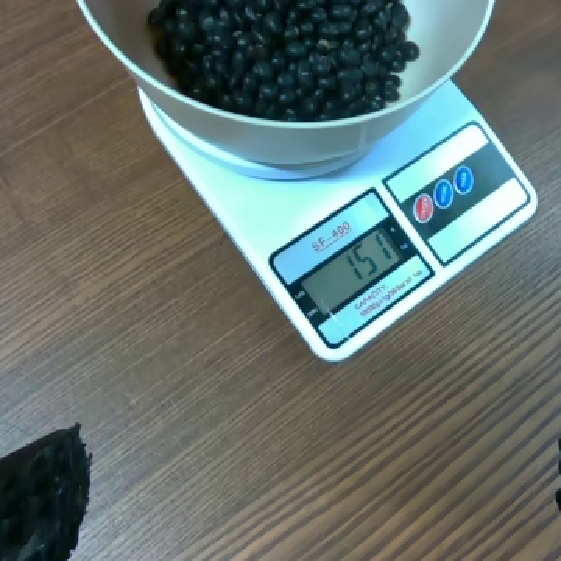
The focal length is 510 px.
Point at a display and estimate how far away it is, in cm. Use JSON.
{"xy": [370, 257], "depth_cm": 25.4}
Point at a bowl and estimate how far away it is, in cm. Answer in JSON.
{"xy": [279, 142], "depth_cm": 18.7}
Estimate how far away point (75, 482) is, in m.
0.092
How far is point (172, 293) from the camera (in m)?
0.258
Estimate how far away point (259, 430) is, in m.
0.246
